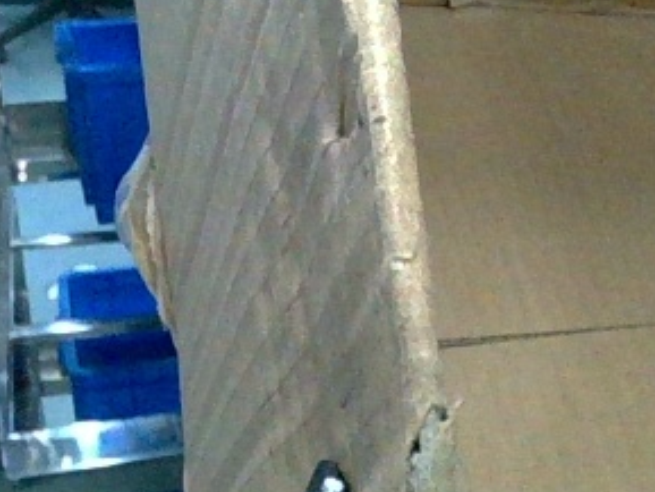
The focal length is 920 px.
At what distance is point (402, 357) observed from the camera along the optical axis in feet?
0.25

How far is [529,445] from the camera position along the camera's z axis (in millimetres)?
287

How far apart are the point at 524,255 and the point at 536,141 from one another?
51 millimetres

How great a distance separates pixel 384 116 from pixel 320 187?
1.8 cm

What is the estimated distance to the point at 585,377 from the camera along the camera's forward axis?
0.30 metres

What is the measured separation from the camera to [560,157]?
35.0 centimetres

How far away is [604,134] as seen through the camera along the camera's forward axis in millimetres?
361

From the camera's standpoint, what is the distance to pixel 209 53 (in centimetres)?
15.7

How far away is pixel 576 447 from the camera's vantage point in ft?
0.95

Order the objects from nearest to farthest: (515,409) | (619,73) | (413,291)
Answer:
1. (413,291)
2. (515,409)
3. (619,73)

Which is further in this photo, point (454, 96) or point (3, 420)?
point (3, 420)

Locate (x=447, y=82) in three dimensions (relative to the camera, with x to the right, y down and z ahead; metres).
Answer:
(0.045, -0.061, 0.352)

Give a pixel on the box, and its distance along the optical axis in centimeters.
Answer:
(268, 168), 12.6 centimeters

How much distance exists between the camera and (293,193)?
11.2 centimetres

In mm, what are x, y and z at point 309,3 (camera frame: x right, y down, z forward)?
(-2, -26, 100)

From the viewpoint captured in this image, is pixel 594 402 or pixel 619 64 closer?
pixel 594 402

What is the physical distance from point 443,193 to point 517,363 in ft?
0.22

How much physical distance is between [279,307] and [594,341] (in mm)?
213
